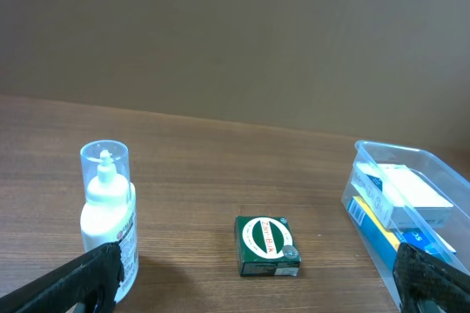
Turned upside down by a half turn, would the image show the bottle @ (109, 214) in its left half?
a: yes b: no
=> b
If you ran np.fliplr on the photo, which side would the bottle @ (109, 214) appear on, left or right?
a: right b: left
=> a
